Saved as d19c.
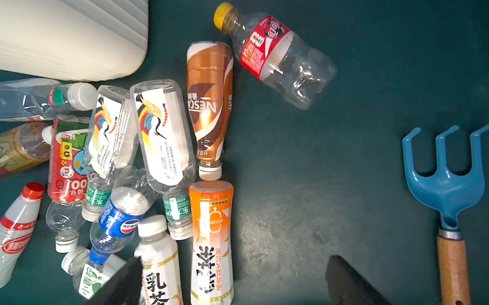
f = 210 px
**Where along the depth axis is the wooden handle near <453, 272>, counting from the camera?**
25.2 cm, roughly.

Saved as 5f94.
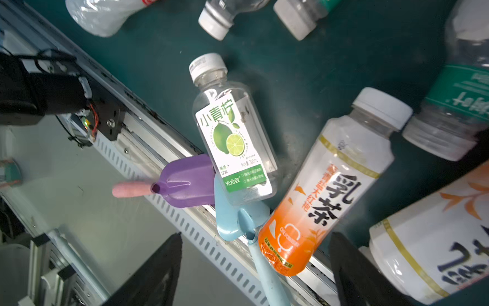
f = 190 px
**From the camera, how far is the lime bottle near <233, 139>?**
About 20.3 cm from the camera.

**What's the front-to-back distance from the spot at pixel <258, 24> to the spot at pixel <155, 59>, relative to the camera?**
7.0 cm farther.

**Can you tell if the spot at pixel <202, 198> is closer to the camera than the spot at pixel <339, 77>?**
nope

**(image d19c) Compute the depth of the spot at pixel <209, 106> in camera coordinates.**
About 25.7 cm.

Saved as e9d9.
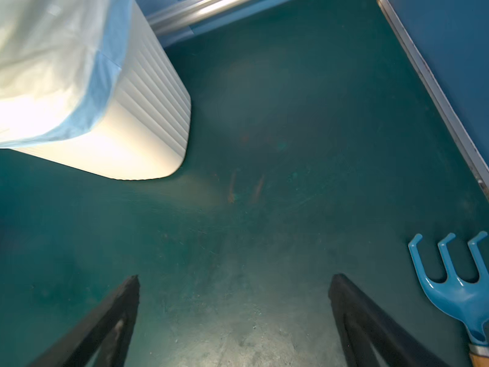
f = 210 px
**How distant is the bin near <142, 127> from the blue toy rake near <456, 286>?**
Around 42.9 cm, point to point.

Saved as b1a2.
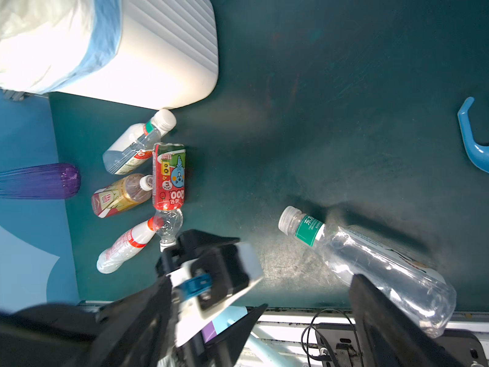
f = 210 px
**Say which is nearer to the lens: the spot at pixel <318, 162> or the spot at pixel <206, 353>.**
Looks like the spot at pixel <206, 353>.

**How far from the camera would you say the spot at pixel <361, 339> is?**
Maybe 8.7 cm.

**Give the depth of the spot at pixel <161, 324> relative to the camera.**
9.3 cm, roughly.

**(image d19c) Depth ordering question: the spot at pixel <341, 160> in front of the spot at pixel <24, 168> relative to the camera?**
yep

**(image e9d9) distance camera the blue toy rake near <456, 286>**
Roughly 26.8 cm.

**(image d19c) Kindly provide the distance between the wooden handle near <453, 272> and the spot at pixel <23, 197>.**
Just about 63.4 cm.

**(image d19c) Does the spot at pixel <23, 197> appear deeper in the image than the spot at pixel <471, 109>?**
yep

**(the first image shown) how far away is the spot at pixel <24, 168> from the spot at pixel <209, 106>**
Estimated: 36.5 cm.

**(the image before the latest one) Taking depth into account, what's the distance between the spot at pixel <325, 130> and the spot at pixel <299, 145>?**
About 4.8 cm apart.

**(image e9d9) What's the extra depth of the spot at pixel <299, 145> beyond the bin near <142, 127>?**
Roughly 9.0 cm farther from the camera.

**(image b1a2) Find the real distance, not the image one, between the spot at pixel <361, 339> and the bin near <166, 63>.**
34.0 cm or so.

